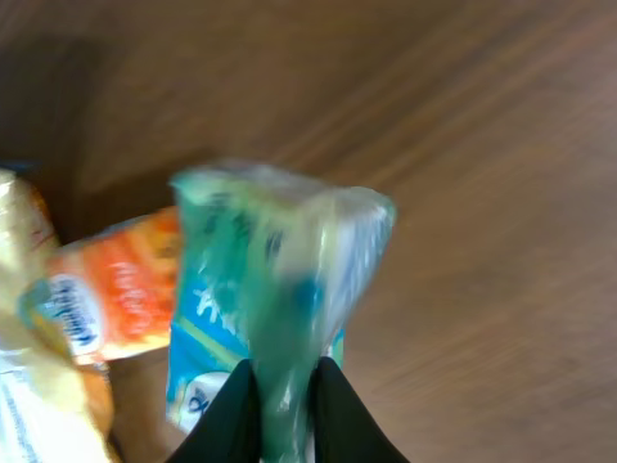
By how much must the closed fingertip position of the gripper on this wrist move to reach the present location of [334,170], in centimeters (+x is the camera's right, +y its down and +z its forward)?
(1.5, -5.8, 7.2)

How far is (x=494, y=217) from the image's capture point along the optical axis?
0.156 metres

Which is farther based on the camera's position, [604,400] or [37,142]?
[37,142]

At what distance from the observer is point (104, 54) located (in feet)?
0.598

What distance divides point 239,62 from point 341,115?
0.047 meters

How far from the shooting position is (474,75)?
5.86 inches

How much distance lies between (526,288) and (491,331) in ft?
0.068

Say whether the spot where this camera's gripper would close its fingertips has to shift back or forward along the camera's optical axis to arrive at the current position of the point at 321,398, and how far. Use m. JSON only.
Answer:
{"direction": "back", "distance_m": 0.018}

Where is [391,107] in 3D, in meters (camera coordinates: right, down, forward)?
(0.031, -0.046, 0.157)

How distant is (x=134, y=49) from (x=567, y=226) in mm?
187

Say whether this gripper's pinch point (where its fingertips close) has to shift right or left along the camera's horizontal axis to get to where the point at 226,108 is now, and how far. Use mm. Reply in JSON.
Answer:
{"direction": "left", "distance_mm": 29}

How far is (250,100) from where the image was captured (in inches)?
6.69

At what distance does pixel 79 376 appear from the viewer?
0.186m

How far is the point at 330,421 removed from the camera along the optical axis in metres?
0.067

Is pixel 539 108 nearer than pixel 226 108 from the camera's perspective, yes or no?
Yes

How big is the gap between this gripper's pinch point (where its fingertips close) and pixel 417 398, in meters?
0.101

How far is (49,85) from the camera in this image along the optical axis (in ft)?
0.631

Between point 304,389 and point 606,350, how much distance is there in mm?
133

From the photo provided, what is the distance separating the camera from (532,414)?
6.51 inches

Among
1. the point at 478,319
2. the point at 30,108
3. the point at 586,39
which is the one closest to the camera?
the point at 586,39

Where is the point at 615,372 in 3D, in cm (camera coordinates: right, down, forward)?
(11.2, 5.1, 15.5)

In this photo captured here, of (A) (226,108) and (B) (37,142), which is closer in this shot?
(A) (226,108)

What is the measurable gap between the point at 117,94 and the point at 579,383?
0.223 meters

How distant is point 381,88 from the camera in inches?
6.18

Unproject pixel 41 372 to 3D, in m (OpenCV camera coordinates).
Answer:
(-0.117, 0.062, 0.177)

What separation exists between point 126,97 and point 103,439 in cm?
16.2

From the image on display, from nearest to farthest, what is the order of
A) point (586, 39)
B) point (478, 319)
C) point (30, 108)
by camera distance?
point (586, 39)
point (478, 319)
point (30, 108)
